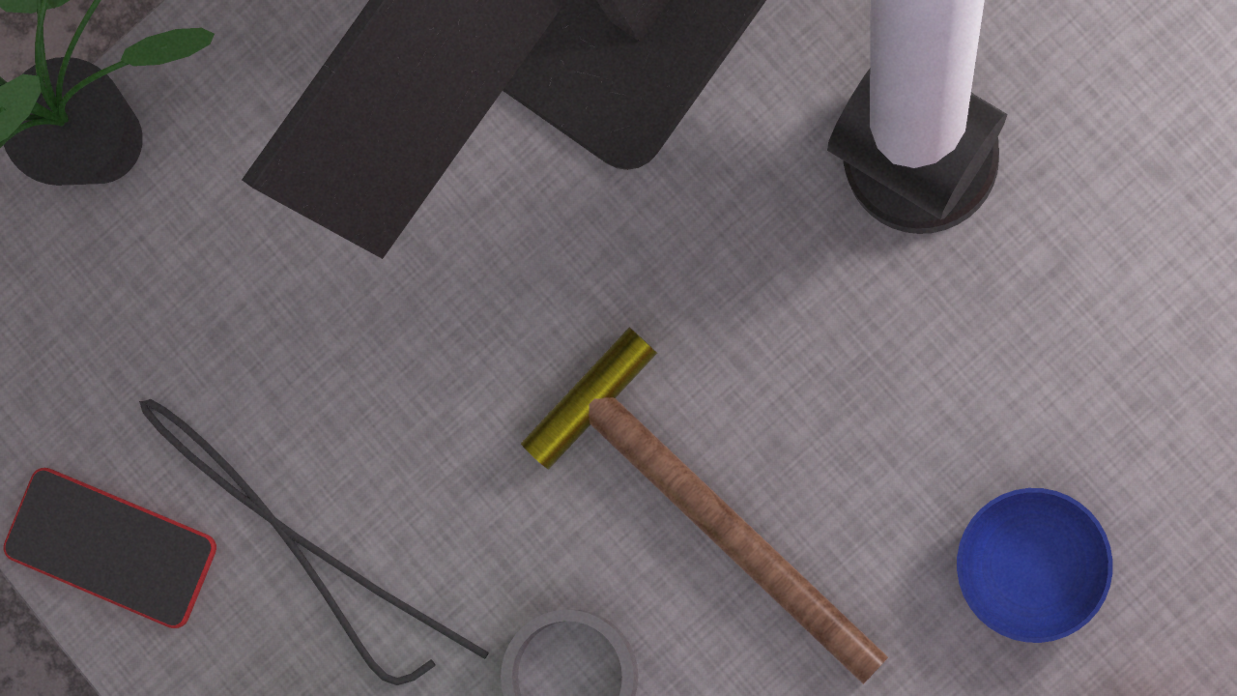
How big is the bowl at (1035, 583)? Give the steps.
Physical span: about 10.2 cm
Endpoints: (1035, 488), (1035, 642)
Span in pixels = 642 - 488 = 154 px
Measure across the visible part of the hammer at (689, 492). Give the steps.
Physical span: about 28.1 cm
Endpoints: (575, 386), (877, 668)
Span in pixels = sqrt((877 - 575)^2 + (668 - 386)^2) = 413 px
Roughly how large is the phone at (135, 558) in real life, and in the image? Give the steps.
Physical span: about 14.5 cm
Endpoints: (18, 509), (201, 586)
Span in pixels = sqrt((201 - 18)^2 + (586 - 509)^2) = 199 px
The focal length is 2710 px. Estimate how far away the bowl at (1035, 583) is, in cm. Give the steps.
Depth = focal length * physical span / span in pixels = 2710 * 10.2 / 154 = 179.5 cm
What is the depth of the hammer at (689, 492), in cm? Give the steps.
Depth = focal length * physical span / span in pixels = 2710 * 28.1 / 413 = 184.4 cm
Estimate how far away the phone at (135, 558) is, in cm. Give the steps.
Depth = focal length * physical span / span in pixels = 2710 * 14.5 / 199 = 197.5 cm
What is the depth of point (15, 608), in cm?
267.1
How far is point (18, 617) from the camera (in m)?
2.670
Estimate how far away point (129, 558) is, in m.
1.910
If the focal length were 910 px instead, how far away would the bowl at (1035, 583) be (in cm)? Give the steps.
Depth = focal length * physical span / span in pixels = 910 * 10.2 / 154 = 60.3 cm
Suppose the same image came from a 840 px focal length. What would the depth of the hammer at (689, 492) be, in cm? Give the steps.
Depth = focal length * physical span / span in pixels = 840 * 28.1 / 413 = 57.2 cm
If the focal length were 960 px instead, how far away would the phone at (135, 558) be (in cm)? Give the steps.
Depth = focal length * physical span / span in pixels = 960 * 14.5 / 199 = 69.9 cm
